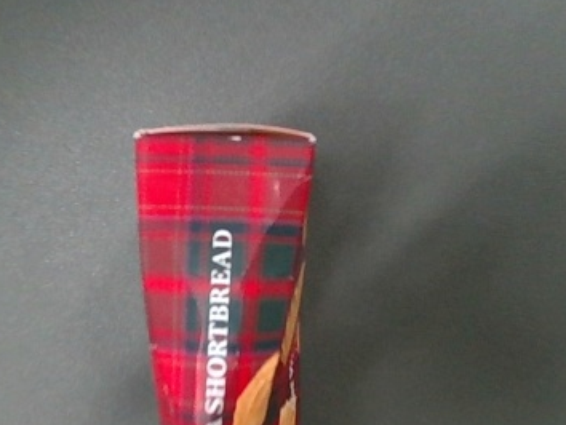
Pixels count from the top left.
Q: Using depth, how far is pixel x=339, y=128 from the box at pixel x=223, y=342? (in mm) Say it as you would aloud.
A: one hundred thirty millimetres
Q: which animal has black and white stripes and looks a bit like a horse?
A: a zebra
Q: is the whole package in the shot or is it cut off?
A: it's cut off at the bottom edge of the photo.
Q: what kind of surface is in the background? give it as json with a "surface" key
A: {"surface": "plain dark grey surface"}
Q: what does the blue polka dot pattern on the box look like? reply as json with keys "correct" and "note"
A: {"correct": false, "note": "the box isn't blue polka dot, it has a mostly red tartan pattern"}
